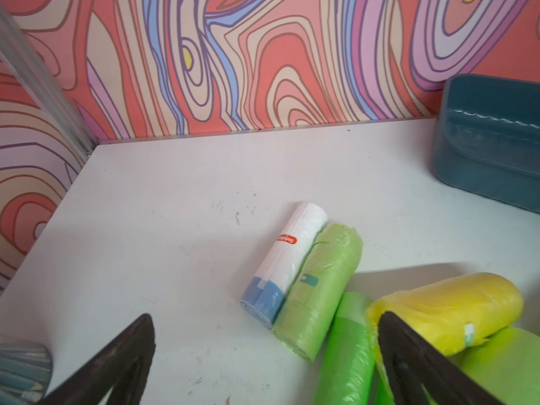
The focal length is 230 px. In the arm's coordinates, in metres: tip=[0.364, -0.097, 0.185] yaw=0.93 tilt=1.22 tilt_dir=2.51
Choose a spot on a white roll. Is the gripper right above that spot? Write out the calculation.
White roll: at (288, 253)
Spot straight below the gripper: (268, 382)
Offset right in the picture ≈ 0.025 m
Offset up in the picture ≈ 0.107 m
Picture right, in the arm's axes = (cos(yaw), sin(yaw)) = (cos(0.93), sin(0.93)) = (0.598, 0.802)
Picture up, in the arm's axes = (-sin(yaw), cos(yaw)) = (-0.802, 0.598)
Move = offset right × picture right + offset up × picture up = 0.025 × (0.598, 0.802) + 0.107 × (-0.802, 0.598) = (-0.071, 0.084) m
New position = tip + move = (0.364, -0.097) + (-0.071, 0.084) = (0.293, -0.013) m
Length of the move = √((-0.071)² + 0.084²) = 0.110 m
Lined up (within 0.02 m)? 0.110 ≥ 0.02, so no
